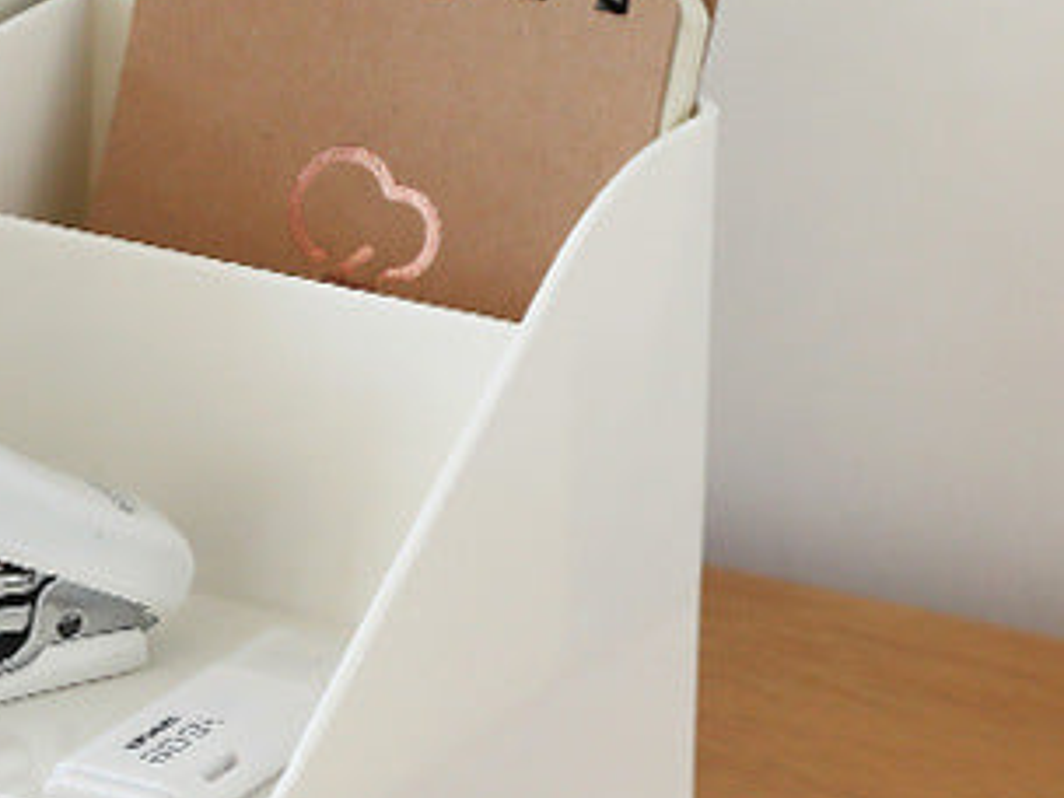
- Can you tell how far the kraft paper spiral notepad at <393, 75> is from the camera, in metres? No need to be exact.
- 1.04 m
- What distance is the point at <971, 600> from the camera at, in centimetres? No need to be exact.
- 117 cm
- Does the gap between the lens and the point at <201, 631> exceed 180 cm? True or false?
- false
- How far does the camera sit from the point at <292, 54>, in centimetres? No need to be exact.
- 105 cm
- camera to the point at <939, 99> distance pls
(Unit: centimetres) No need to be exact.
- 114 cm
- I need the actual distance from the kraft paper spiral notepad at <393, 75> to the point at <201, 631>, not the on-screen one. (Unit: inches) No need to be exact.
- 4 in
